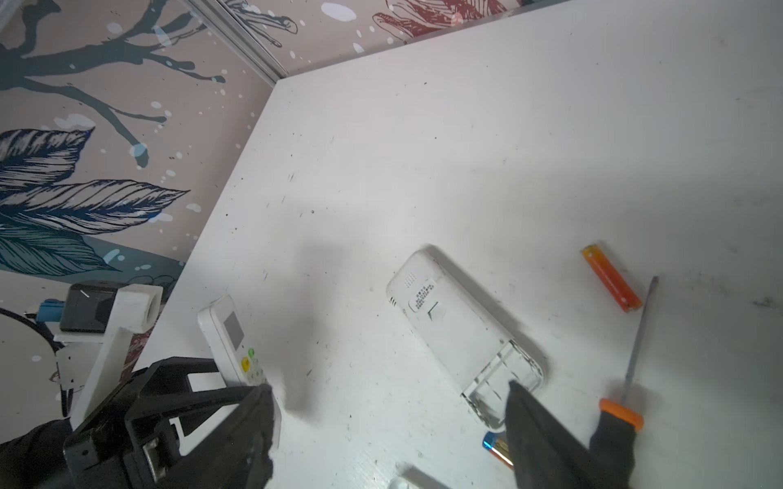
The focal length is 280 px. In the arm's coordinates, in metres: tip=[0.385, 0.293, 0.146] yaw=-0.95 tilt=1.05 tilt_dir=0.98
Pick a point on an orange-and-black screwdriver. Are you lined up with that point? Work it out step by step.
Orange-and-black screwdriver: at (613, 439)
Spot straight below the gripper: (481, 395)
Error right in the picture ≈ 0.066 m
Error up in the picture ≈ -0.020 m
Picture right, in the arm's axes = (cos(yaw), sin(yaw)) = (cos(-0.95), sin(-0.95)) = (0.582, -0.813)
Picture up, in the arm's axes = (-sin(yaw), cos(yaw)) = (0.813, 0.582)
Move = error right · picture right + error up · picture up = 0.066 · (0.582, -0.813) + (-0.020) · (0.813, 0.582) = (0.022, -0.065) m
Goal = tip + move = (0.385, 0.293) + (0.022, -0.065) = (0.407, 0.228) m
Distance to move = √(0.022² + (-0.065)²) = 0.069 m
Lined up (within 0.02 m)? 0.069 ≥ 0.02, so no
